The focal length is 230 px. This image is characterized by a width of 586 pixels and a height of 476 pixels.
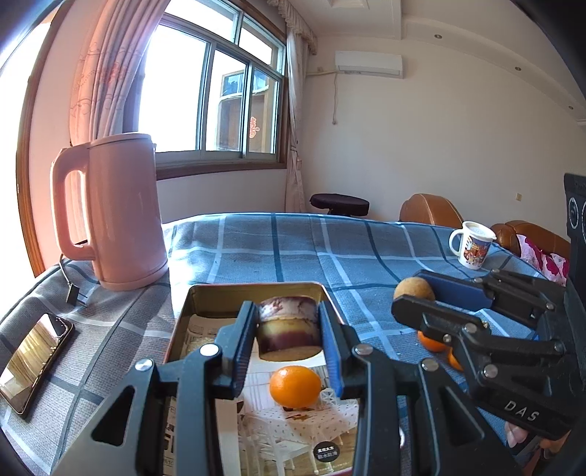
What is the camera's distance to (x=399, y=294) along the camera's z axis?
11.9cm

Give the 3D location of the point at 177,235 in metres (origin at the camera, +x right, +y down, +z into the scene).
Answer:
(-0.220, -0.031, 0.413)

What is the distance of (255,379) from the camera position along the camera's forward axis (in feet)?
0.57

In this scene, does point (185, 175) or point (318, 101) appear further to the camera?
point (318, 101)

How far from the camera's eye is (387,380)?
5.9 cm

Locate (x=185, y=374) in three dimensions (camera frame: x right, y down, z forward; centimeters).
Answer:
(-3.5, 4.2, 6.2)

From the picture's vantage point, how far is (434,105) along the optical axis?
170.2 cm

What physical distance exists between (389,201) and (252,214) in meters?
2.30

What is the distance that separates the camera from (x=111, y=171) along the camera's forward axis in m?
0.22

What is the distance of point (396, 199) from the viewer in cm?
229.1

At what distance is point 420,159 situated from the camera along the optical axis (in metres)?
2.02

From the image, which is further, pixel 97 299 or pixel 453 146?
pixel 453 146

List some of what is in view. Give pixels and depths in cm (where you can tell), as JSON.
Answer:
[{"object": "round brownish fruit", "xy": [414, 289], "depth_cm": 11.3}, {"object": "blue plaid tablecloth", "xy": [293, 249], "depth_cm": 41.7}, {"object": "printed mug", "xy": [473, 249], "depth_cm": 39.8}, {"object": "orange", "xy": [295, 386], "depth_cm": 14.2}, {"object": "gold metal tin", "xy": [194, 293], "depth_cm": 23.1}, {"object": "phone", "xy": [33, 363]}]

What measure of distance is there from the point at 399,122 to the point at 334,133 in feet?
2.59

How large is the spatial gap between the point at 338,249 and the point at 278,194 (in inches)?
80.25

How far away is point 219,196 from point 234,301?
4.619 ft

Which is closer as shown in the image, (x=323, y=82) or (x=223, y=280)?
(x=223, y=280)

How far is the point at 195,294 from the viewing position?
23.1 centimetres
